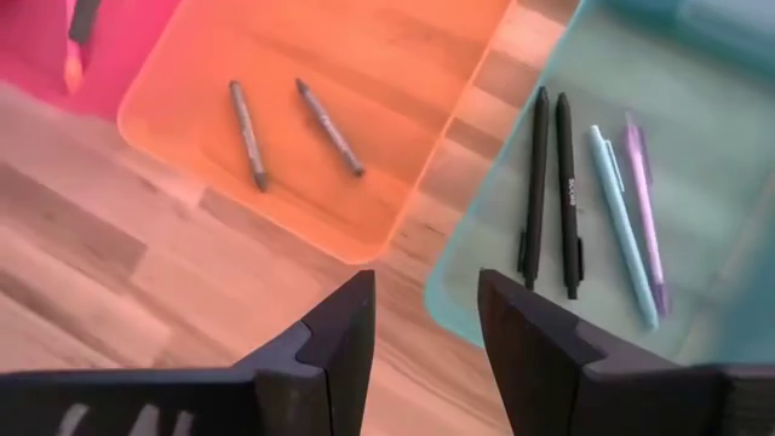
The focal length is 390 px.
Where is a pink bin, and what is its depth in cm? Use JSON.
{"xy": [130, 22], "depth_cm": 31.9}
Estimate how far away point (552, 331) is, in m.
0.069
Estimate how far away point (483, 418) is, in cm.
27.4
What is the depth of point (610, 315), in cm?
27.3
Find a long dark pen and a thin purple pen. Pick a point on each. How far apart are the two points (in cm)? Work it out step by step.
Long dark pen: pixel (572, 241), depth ≈ 27.2 cm
Thin purple pen: pixel (636, 143), depth ≈ 27.5 cm
Gap in the image plane ≈ 8.4 cm
Depth gap = 27.5 − 27.2 = 0.3 cm
Straight-line distance = √(gap in the image plane² + depth gap²) = √(8.4² + 0.3²) = 8.4 cm
